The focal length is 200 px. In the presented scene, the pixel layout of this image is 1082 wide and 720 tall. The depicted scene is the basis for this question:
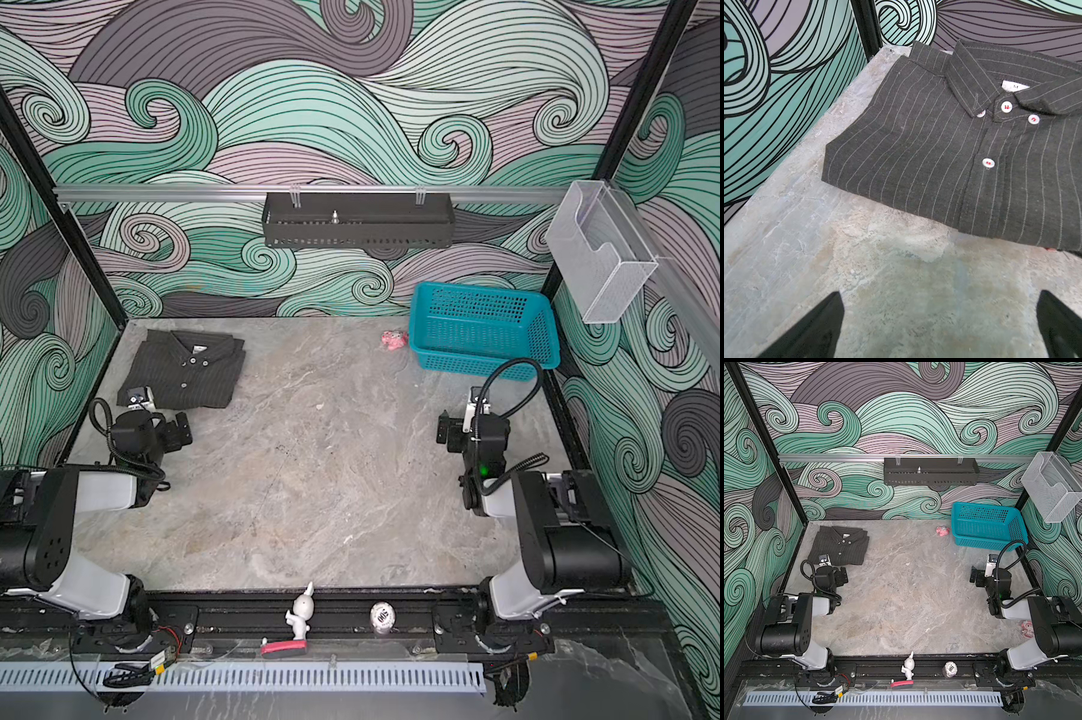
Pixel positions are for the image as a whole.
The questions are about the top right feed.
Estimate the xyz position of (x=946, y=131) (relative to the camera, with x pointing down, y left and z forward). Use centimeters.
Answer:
(-4.6, -4.7, 20.5)

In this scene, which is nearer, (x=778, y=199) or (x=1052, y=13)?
(x=778, y=199)

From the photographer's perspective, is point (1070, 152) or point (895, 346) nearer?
point (895, 346)

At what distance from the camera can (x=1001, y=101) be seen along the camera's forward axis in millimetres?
204

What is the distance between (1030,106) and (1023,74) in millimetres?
58

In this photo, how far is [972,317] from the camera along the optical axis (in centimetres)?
13.2

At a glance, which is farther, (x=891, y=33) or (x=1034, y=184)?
(x=891, y=33)

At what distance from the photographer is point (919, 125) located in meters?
0.218

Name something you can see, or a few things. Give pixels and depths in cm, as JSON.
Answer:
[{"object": "shirt", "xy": [998, 173], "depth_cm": 16.0}]

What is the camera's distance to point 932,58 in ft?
0.904

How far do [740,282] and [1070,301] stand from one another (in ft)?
0.825

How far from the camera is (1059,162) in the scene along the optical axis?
15.1cm

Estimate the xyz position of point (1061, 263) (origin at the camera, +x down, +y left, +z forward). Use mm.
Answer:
(63, -126, 137)

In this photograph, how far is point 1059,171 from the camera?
0.477ft

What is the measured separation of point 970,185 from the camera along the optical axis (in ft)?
0.509

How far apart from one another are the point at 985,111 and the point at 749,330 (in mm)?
266

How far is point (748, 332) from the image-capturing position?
158 mm

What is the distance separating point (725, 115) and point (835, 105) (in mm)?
112
